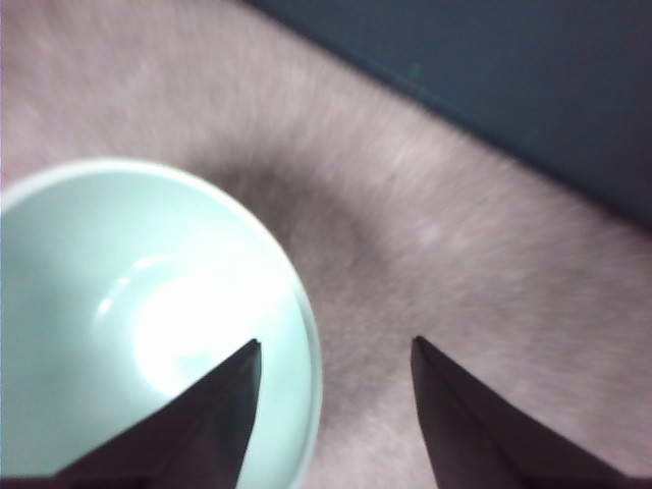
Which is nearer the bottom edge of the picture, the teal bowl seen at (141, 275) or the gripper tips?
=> the gripper tips
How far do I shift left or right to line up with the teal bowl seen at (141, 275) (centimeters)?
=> 7.4 centimeters to the left
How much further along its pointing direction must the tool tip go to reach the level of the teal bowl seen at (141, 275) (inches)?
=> 2.2 inches
